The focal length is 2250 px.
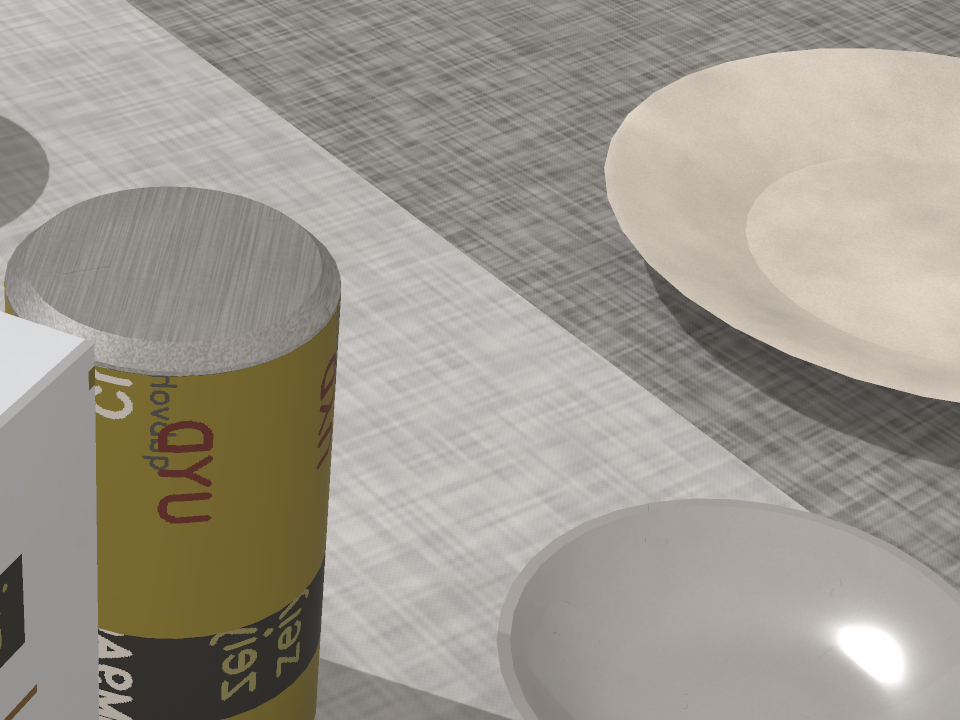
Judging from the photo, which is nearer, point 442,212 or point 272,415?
point 272,415

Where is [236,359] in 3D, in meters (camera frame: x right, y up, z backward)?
(-0.046, 0.000, -0.422)

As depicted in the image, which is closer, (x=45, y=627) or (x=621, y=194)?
(x=45, y=627)

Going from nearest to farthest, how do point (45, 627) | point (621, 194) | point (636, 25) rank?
1. point (45, 627)
2. point (621, 194)
3. point (636, 25)

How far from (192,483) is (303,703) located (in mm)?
79

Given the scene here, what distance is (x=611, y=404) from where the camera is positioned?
62.9cm

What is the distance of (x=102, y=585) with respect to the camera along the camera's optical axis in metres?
0.449

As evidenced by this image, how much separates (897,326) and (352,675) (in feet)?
0.740

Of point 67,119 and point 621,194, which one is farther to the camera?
point 67,119

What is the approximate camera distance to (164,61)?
2.554 ft

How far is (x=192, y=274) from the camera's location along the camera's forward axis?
0.439 m

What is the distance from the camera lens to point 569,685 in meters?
0.519

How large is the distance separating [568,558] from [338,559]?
0.063 metres

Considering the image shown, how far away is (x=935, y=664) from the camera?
0.527 m

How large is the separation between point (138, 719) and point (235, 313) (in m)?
0.095

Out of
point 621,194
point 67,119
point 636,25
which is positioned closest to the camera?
point 621,194

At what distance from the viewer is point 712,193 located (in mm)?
717

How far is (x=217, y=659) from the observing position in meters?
0.461

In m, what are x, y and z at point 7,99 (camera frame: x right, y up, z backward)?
(-0.157, 0.086, -0.746)

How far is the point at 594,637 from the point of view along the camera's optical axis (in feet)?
1.750

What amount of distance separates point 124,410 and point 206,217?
53mm

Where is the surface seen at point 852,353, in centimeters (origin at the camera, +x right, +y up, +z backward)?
(10.6, 0.2, -64.0)

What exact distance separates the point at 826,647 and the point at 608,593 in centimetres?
5.4
